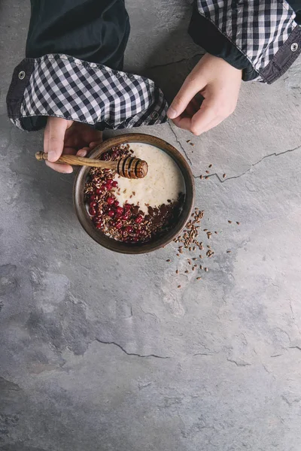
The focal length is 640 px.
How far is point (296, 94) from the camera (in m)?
0.89
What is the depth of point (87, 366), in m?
0.93
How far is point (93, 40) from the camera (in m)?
0.77
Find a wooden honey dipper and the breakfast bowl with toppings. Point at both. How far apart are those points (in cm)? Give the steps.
Wooden honey dipper: pixel (117, 165), depth ≈ 80.5 cm
Breakfast bowl with toppings: pixel (135, 198), depth ≈ 85.2 cm
Gap in the image plane ≈ 4.5 cm
Depth gap = 85.2 − 80.5 = 4.7 cm
Straight-line distance = √(gap in the image plane² + depth gap²) = √(4.5² + 4.7²) = 6.5 cm
